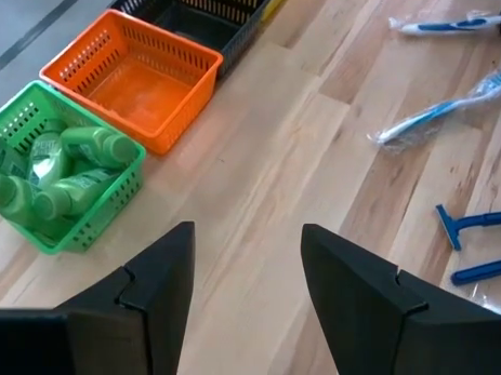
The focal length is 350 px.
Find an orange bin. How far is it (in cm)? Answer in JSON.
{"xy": [134, 77], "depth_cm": 40.6}
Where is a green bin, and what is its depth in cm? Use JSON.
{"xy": [60, 237], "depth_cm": 28.9}
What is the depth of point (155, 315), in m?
0.06
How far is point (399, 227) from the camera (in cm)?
30.7
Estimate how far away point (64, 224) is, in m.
0.29
